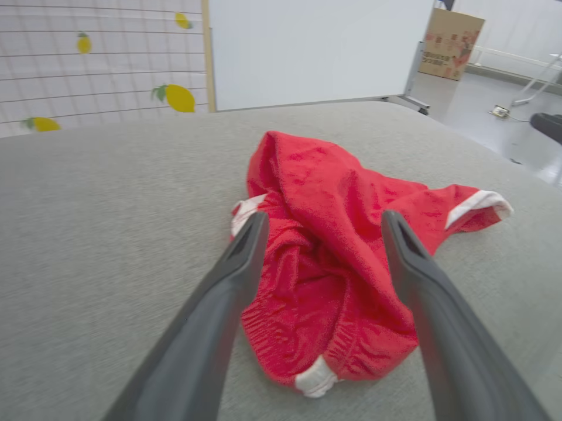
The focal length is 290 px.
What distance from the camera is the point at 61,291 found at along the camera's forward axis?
0.638ft

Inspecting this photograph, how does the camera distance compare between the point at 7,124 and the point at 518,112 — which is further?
the point at 518,112

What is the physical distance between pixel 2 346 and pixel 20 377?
0.023 metres

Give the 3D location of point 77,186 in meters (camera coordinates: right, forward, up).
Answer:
(-0.181, 0.271, 0.022)

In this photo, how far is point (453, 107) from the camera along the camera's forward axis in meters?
1.849

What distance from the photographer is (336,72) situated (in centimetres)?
126.4

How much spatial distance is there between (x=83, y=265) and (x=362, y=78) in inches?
56.93

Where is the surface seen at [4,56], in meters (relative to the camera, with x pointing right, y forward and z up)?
(-0.603, 0.640, 0.336)

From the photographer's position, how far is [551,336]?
8.42 inches

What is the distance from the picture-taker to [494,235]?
0.284m

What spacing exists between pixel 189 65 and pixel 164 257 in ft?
2.520

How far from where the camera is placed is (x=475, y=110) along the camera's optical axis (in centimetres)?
183.2

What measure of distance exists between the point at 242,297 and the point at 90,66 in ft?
2.871

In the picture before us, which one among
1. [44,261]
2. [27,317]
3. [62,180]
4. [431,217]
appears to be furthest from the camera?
[62,180]

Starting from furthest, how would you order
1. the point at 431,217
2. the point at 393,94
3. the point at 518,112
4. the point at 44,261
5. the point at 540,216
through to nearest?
the point at 518,112
the point at 393,94
the point at 540,216
the point at 431,217
the point at 44,261

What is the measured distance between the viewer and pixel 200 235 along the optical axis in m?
0.239

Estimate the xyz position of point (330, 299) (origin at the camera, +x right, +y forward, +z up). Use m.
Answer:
(0.032, 0.184, -0.057)

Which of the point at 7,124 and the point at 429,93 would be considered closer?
the point at 7,124

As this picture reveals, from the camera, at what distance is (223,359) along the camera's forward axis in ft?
0.232

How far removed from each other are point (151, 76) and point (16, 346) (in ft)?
2.609

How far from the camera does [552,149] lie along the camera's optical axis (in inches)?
57.71

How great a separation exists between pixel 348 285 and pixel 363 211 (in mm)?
58

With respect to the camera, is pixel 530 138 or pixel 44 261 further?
pixel 530 138
